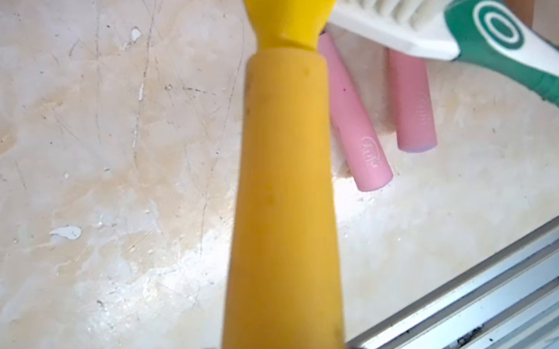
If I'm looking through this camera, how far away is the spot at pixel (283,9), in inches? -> I'd say 3.5 inches.
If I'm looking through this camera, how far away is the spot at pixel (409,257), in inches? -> I'd say 14.1 inches.
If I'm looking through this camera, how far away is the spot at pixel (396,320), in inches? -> I'd say 14.4 inches.
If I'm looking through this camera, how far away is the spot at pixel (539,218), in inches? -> I'd say 15.2 inches.
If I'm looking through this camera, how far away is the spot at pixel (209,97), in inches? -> I'd say 11.4 inches.
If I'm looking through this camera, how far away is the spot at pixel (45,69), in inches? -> I'd say 10.2 inches.
